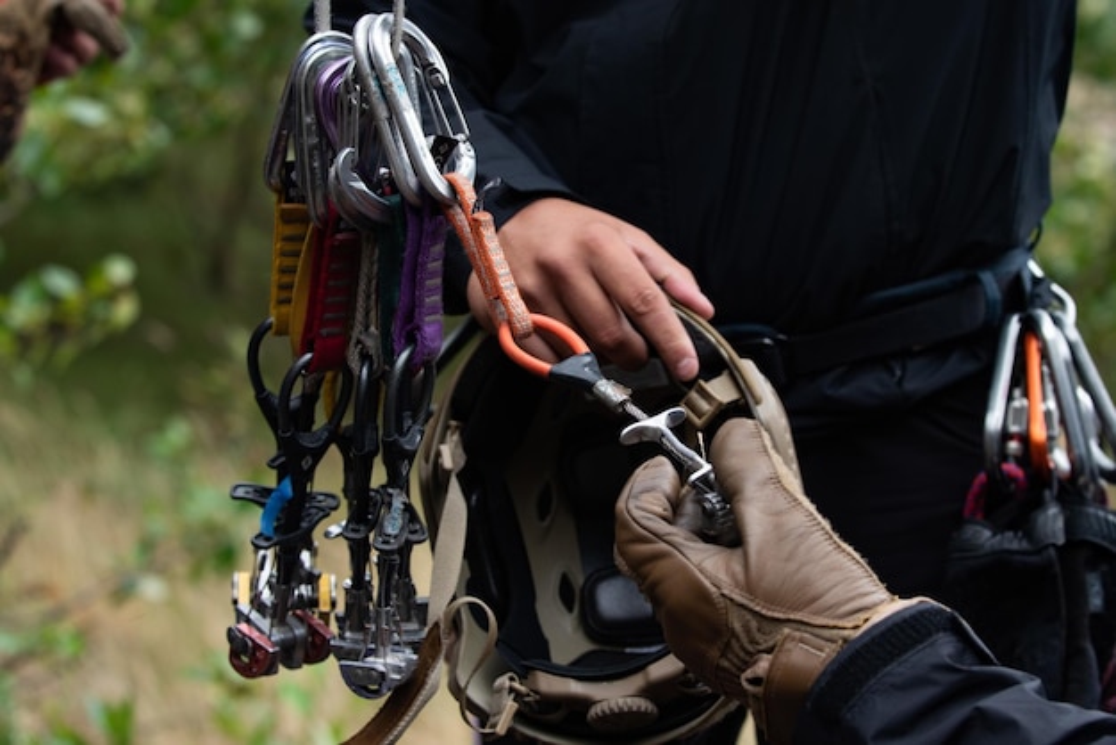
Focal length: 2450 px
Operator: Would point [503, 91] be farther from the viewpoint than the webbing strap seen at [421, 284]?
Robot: Yes.
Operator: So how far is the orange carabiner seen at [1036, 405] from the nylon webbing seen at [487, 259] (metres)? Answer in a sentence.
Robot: A string stretched from the orange carabiner seen at [1036, 405] to the nylon webbing seen at [487, 259] would measure 0.37 metres.
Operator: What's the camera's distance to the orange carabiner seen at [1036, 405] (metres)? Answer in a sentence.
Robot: Judging by eye, the orange carabiner seen at [1036, 405] is 1.36 metres from the camera.
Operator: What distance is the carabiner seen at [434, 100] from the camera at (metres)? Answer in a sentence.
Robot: Measured from the camera, the carabiner seen at [434, 100] is 1.16 metres away.
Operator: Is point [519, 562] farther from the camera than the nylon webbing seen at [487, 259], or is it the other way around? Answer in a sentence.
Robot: In terms of distance to the camera, between point [519, 562] and the nylon webbing seen at [487, 259] the larger belongs to point [519, 562].
